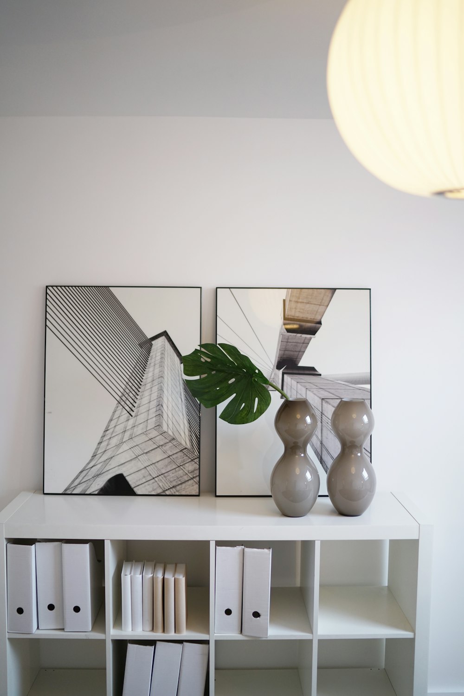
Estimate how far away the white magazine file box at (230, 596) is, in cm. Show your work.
Edge pixels: (229, 546), (227, 634)
Real size ~ 29.4 cm
Size in the image = sqrt((229 - 227)**2 + (634 - 546)**2) = 88 px
Focal length ~ 530 px
Depth = focal length * real size / size in the image = 530 * 29.4 / 88 = 177.1 cm
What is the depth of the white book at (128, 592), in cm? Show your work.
Edge pixels: (127, 561), (125, 631)
Real size ~ 23.5 cm
Size in the image = sqrt((127 - 125)**2 + (631 - 561)**2) = 70 px
Depth = focal length * real size / size in the image = 530 * 23.5 / 70 = 177.9 cm
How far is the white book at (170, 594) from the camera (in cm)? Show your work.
Edge pixels: (169, 564), (169, 634)
Real size ~ 23.4 cm
Size in the image = 634 - 564 = 70 px
Depth = focal length * real size / size in the image = 530 * 23.4 / 70 = 177.2 cm
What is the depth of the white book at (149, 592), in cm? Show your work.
Edge pixels: (148, 561), (146, 631)
Real size ~ 23.6 cm
Size in the image = sqrt((148 - 146)**2 + (631 - 561)**2) = 70 px
Depth = focal length * real size / size in the image = 530 * 23.6 / 70 = 178.7 cm
